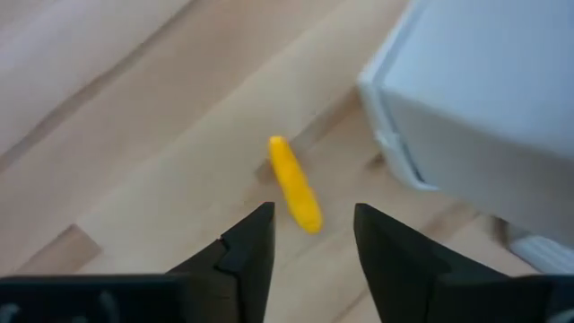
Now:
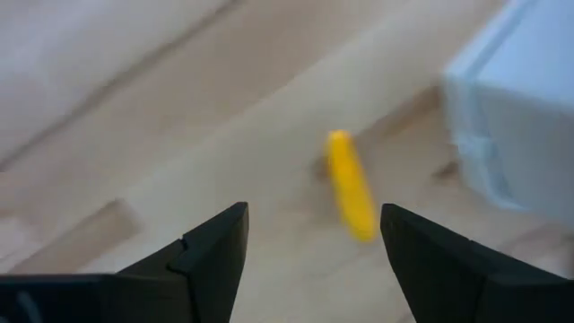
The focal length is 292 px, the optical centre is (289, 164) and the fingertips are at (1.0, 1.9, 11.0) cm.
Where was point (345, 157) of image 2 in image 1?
[285, 159]
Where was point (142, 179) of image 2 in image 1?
[95, 202]
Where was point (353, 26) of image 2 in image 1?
[277, 42]
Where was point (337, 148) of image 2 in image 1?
[277, 152]
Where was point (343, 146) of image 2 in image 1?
[281, 150]
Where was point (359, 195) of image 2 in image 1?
[303, 191]
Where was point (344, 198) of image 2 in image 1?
[289, 196]
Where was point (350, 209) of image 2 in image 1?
[295, 205]
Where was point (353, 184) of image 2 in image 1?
[296, 182]
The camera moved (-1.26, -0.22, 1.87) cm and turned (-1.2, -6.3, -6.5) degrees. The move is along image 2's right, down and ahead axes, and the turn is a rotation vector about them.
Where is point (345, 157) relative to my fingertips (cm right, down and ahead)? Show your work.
Same point in image 1: (285, 159)
Lens distortion: small
Corrected for the turn = (285, 159) rotated by (1.2, 6.3, 6.5) degrees = (318, 154)
Shift in x = 318 - 345 = -27 px
Pixels from centre = 318 - 289 = 29 px
Depth = (focal length · move right - pixels from centre · move ahead) / shift = (292 · (-1.26) - 29 · 1.87) / (-27) = (-367.92 - 54.23) / (-27) = -422.15 / (-27) = 15.6 cm
Right of the camera = (x - centre x) · depth / focal length = (345 - 289) · 15.6 / 292 = 3.0 cm
Down from the camera = (y - centre y) · depth / focal length = (157 - 164) · 15.6 / 292 = -0.4 cm
Offset = (right, down, depth) - fingertips = (3.0, -0.4, 15.6) - (1.0, 1.9, 11.0) = (2.0, -2.3, 4.6) cm
If I closed now, would that point be between the fingertips? no
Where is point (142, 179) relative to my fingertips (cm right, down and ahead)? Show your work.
Same point in image 1: (95, 202)
Lens distortion: small
Corrected for the turn = (95, 202) rotated by (1.2, 6.3, 6.5) degrees = (136, 175)
Shift in x = 136 - 142 = -6 px, too small to triangulate
Depth ≈ 16.1 cm
Right of the camera = (x - centre x) · depth / focal length = (142 - 289) · 16.1 / 292 = -8.1 cm
Down from the camera = (y - centre y) · depth / focal length = (179 - 164) · 16.1 / 292 = 0.8 cm
Offset = (right, down, depth) - fingertips = (-8.1, 0.8, 16.1) - (1.0, 1.9, 11.0) = (-9.1, -1.1, 5.1) cm
If I closed now, would that point be between the fingertips? no
